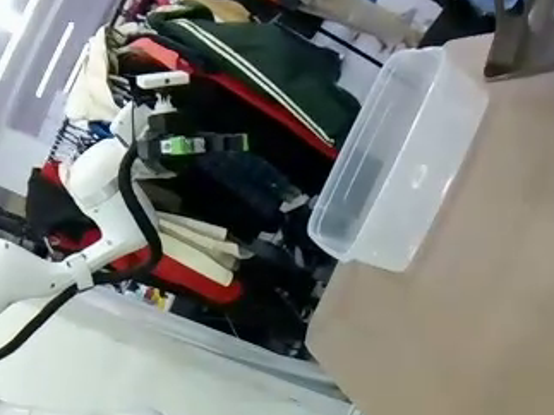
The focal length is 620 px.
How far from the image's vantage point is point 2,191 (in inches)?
253.08

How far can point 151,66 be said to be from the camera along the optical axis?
1936 millimetres

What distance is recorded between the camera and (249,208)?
2111 mm

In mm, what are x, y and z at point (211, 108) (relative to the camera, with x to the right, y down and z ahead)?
(-205, -317, 1953)

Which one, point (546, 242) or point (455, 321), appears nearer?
point (546, 242)

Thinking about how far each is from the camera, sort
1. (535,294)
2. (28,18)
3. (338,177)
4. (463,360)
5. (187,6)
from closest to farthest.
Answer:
(535,294) < (463,360) < (338,177) < (187,6) < (28,18)

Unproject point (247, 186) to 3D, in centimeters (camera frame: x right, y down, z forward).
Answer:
(-9.5, -7.2, 203.8)

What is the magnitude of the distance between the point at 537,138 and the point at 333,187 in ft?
1.138

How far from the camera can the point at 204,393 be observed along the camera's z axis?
1977 millimetres

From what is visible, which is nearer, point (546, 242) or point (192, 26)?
point (546, 242)

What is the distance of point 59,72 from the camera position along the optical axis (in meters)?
6.848

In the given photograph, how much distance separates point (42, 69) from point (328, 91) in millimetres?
5610

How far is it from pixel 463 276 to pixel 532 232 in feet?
0.386

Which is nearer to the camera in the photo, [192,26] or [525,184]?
[525,184]

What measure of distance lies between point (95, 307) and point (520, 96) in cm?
169.5

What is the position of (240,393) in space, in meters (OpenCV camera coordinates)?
(-0.121, 0.622, 2.009)

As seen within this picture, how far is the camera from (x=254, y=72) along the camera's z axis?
188.1cm

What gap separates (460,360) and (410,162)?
10.64 inches

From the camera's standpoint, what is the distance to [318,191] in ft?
6.930

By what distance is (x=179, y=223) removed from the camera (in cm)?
204.9

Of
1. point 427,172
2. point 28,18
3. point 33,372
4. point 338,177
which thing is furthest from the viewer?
point 28,18

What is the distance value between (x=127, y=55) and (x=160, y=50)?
14.1 cm

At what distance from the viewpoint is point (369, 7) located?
3.376 meters
